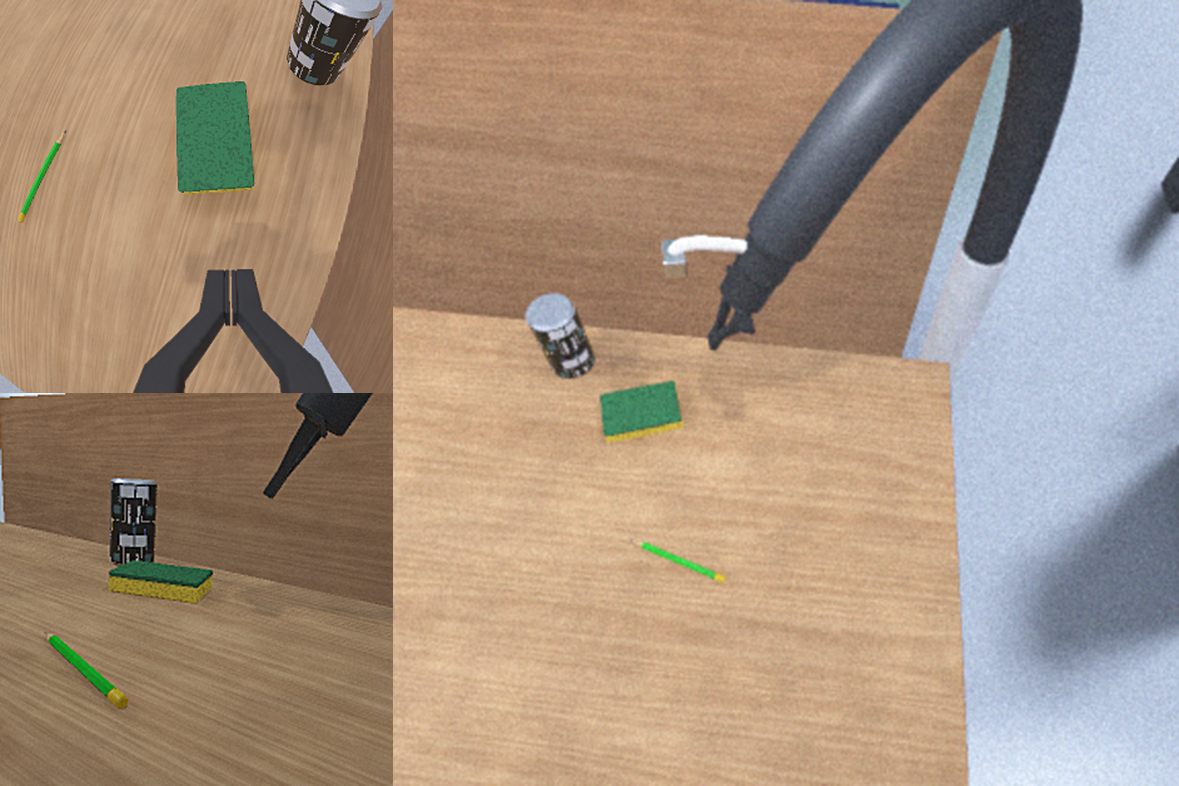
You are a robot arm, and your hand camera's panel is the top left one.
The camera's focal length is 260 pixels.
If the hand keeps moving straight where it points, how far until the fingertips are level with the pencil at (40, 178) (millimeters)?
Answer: 149
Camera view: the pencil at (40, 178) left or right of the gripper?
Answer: left
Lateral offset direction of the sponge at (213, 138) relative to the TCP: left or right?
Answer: left
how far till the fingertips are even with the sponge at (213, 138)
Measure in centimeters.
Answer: 13.5
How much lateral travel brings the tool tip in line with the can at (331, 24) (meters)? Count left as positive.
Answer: -0.079
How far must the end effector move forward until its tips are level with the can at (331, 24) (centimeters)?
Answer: 9.8
